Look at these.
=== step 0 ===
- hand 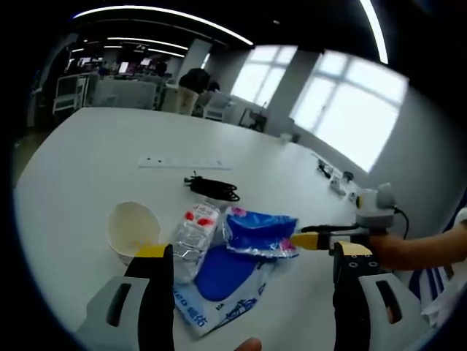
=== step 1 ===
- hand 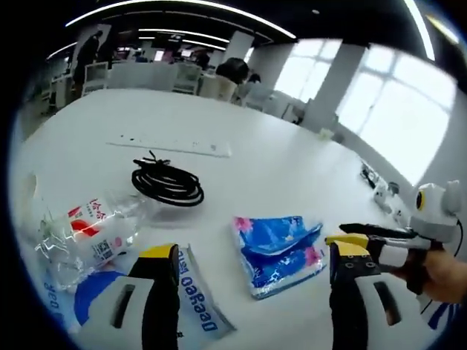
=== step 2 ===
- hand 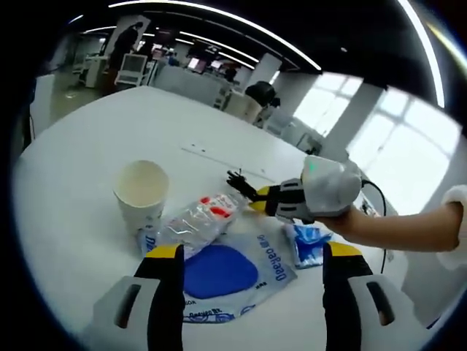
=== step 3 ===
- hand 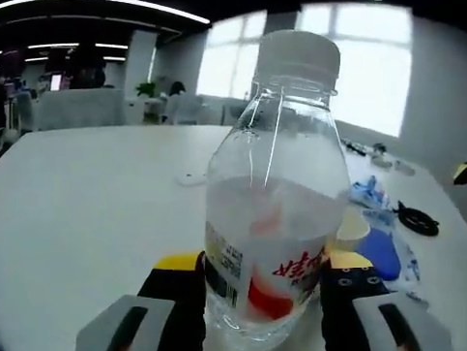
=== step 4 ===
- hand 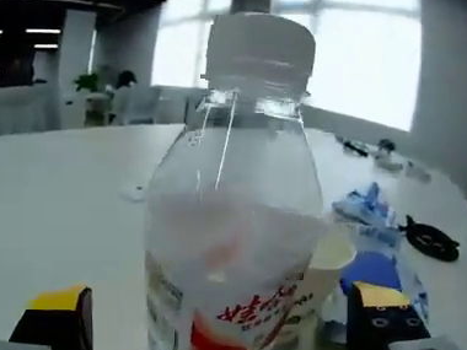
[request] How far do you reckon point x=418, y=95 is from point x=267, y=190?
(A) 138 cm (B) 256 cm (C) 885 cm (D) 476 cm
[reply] (B)
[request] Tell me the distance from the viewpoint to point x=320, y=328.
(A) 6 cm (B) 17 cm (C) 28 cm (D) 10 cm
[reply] (B)
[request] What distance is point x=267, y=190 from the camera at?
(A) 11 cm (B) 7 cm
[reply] (B)
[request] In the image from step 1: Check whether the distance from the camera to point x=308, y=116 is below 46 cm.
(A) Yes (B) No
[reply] (B)
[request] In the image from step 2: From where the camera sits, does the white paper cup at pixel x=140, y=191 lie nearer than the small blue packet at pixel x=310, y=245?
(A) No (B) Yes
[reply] (B)
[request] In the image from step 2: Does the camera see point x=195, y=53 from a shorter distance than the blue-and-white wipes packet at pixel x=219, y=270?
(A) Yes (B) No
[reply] (B)
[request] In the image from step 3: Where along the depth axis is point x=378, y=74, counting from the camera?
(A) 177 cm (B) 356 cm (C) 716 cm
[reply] (A)
